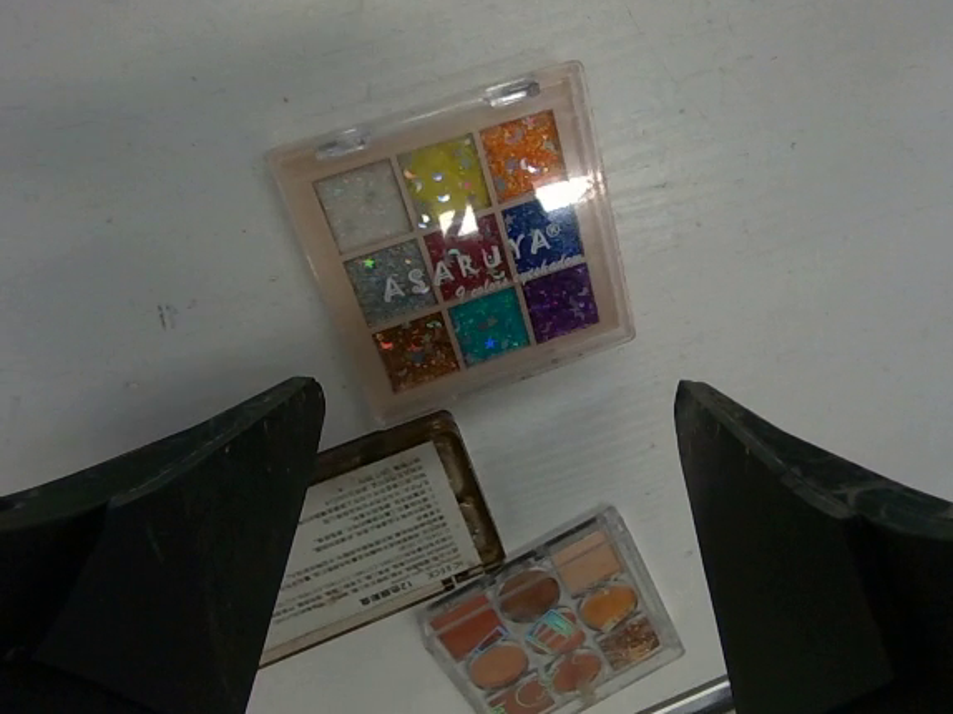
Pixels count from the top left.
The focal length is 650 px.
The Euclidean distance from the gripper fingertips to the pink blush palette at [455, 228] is 4.1 centimeters.
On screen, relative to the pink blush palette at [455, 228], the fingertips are lower.
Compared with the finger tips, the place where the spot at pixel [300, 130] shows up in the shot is higher.
